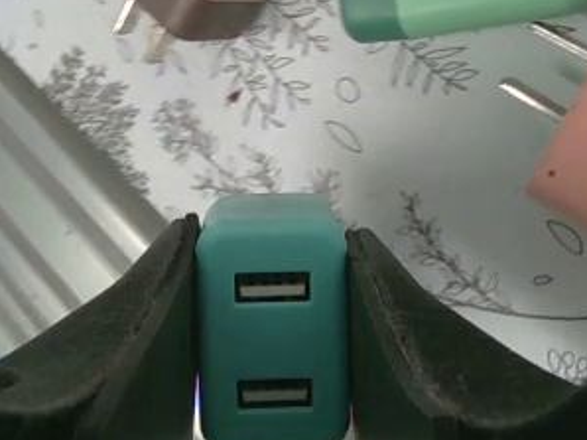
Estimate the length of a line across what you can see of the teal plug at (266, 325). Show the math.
Physical span ≈ 1.8 cm
Edges: (197, 326), (346, 324)
Apparent span = √((346 - 197)² + (326 - 324)²) = 149 px
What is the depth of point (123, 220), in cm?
24.1
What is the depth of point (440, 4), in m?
0.140
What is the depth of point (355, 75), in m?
0.183
